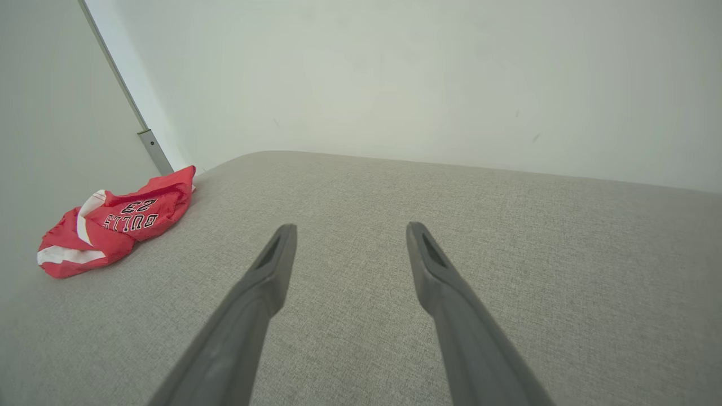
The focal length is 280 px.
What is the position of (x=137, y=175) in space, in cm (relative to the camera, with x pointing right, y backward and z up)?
(-77.4, -91.5, 17.1)

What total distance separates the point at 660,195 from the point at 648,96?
195 mm

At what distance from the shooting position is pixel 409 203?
30.1 cm

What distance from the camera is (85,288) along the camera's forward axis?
29.0 cm

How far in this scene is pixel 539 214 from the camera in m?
0.25

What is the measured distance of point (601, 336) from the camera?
15.5cm

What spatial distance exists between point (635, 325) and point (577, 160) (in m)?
0.37

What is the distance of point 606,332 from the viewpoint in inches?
6.13

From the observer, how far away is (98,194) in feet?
1.21

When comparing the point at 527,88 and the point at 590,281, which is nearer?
the point at 590,281

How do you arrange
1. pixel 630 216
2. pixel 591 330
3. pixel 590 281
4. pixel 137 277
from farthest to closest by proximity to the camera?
pixel 137 277
pixel 630 216
pixel 590 281
pixel 591 330

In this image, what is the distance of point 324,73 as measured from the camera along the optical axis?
0.57 m

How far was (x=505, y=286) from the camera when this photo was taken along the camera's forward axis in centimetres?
19.4

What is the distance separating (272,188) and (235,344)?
350 millimetres

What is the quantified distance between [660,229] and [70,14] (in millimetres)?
1327

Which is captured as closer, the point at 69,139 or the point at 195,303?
the point at 195,303

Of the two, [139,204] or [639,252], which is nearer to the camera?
[639,252]

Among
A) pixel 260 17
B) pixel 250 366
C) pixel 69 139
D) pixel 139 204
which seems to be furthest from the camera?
pixel 69 139

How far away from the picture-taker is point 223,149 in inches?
34.74

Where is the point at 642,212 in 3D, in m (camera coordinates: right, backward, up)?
(0.249, -0.236, 0.011)

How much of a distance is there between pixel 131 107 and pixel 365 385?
3.758 feet

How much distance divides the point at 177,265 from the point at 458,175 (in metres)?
0.34

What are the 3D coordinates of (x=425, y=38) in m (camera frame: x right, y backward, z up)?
(0.102, -0.449, 0.309)
